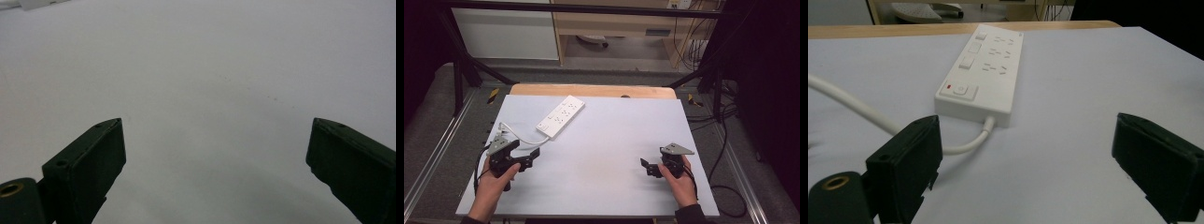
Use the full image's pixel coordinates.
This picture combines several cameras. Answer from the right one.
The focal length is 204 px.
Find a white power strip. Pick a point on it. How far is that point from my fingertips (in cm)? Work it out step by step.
Where the fingertips would meet: pixel (1023, 125), depth ≈ 11.4 cm
White power strip: pixel (983, 72), depth ≈ 26.3 cm
Ahead = object depth − fingertip depth = 26.3 − 11.4 = 14.9 cm
Right of the fingertips ≈ -4.0 cm
Down from the fingertips ≈ -5.9 cm
Distance = √(ahead² + right² + down²) = √(14.9² + (-4.0)² + (-5.9)²) = 16.5 cm
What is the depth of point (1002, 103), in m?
0.229
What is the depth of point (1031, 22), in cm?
54.1
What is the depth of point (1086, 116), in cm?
27.5
